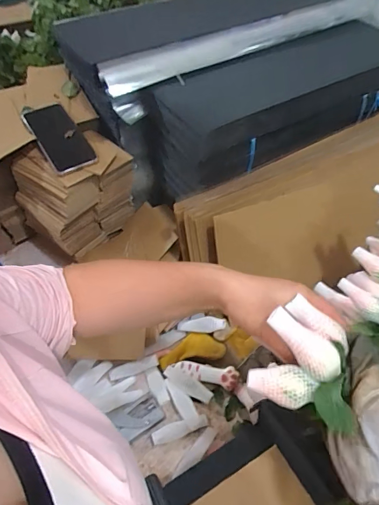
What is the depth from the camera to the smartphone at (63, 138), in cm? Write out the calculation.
Opposite edges: (40, 107), (78, 168)
Real size parallel to the image plane ≈ 13.0 cm
Apparent size = √((78 - 40)² + (168 - 107)²) = 72 px
Focal length ≈ 360 px
Distance from the camera = focal length × real size / apparent size = 360 × 13.0 / 72 = 65.0 cm
